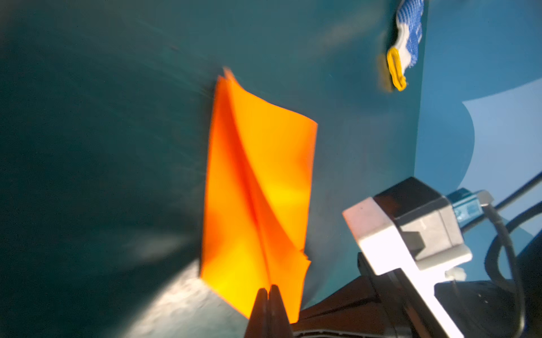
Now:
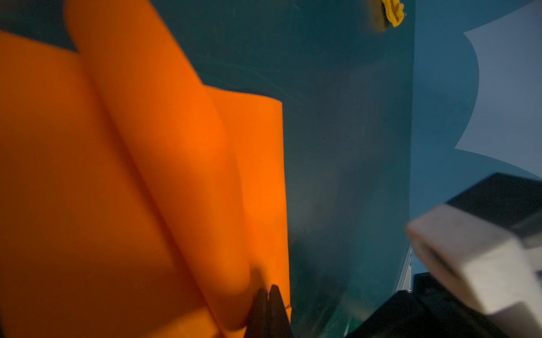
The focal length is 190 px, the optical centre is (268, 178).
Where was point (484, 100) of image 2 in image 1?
[475, 154]
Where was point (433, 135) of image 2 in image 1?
[430, 177]
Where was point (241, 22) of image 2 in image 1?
[301, 75]
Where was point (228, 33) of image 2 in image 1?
[295, 80]
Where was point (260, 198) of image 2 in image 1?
[297, 169]
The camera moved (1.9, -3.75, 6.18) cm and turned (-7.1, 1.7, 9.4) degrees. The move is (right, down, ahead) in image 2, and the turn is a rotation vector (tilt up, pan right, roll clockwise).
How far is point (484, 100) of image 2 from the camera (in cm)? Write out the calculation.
In image 1: (475, 154)
Lens distortion: small
Corrected for the turn = (475, 154) rotated by (7.1, -1.7, -9.4) degrees = (461, 97)
Shift in x = 461 - 484 = -23 px
Pixels from centre = 461 - 268 = 193 px
Depth = (focal length * move right - pixels from centre * move ahead) / shift = (190 * 1.9 - 193 * 6.18) / (-23) = (361 - 1192.74) / (-23) = -831.74 / (-23) = 36.2 cm
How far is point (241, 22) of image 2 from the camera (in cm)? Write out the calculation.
In image 1: (301, 75)
Lens distortion: small, but non-square pixels can throw off triangulation
Depth ≈ 8.0 cm
